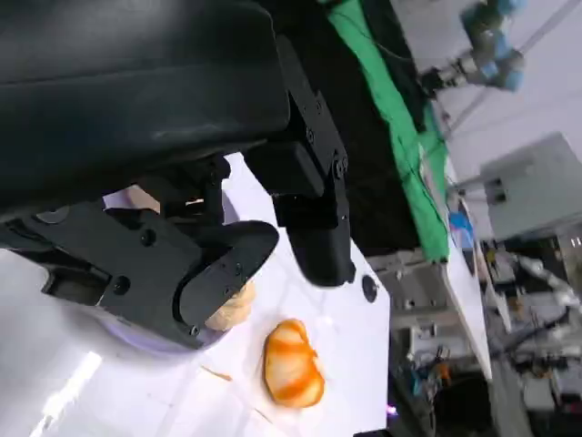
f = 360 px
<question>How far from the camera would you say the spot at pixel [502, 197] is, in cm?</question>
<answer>146.6 centimeters</answer>
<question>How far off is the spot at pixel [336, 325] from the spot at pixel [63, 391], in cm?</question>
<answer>40.4 centimeters</answer>
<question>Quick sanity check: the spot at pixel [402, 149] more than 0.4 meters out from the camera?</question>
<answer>yes</answer>
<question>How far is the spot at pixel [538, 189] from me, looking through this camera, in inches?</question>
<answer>54.0 inches</answer>
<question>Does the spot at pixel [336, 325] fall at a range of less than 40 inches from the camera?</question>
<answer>yes</answer>
